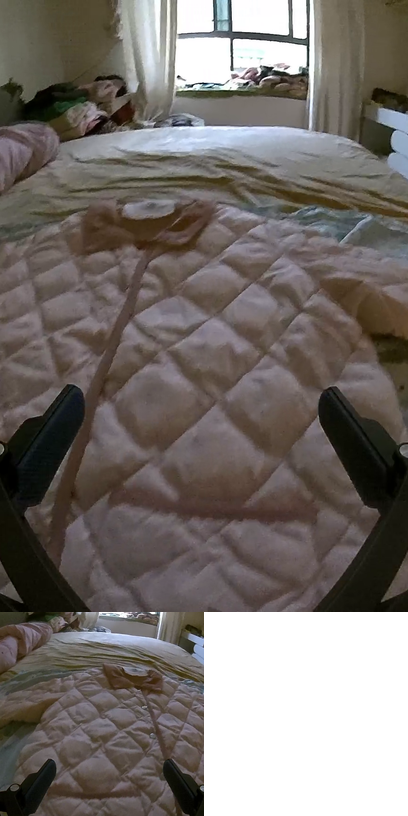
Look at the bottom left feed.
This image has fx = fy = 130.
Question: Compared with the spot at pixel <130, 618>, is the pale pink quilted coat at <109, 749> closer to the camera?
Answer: yes

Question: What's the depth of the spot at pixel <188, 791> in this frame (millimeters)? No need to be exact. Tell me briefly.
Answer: The depth is 58 mm.

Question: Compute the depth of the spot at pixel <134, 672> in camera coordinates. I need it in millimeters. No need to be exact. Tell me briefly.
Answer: Roughly 484 mm.

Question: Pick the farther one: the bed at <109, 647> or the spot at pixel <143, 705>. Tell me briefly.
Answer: the bed at <109, 647>

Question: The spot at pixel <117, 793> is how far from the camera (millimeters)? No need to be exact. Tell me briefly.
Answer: Depth: 173 mm.

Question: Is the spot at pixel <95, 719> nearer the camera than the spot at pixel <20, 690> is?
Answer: yes

